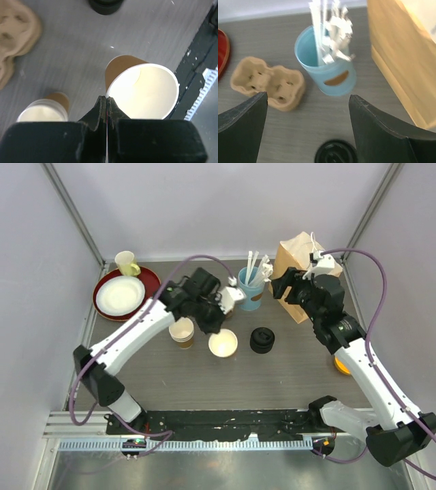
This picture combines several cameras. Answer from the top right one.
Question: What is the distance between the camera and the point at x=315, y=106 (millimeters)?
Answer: Close to 487 millimeters.

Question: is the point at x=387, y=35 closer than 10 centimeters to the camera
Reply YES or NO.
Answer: NO

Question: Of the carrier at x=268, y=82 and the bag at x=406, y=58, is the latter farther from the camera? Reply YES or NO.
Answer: NO

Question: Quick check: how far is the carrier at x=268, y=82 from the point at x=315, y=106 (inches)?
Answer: It comes to 5.3 inches.

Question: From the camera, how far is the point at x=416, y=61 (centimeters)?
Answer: Around 26.3 centimeters.

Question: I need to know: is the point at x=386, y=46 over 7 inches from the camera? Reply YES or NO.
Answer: YES

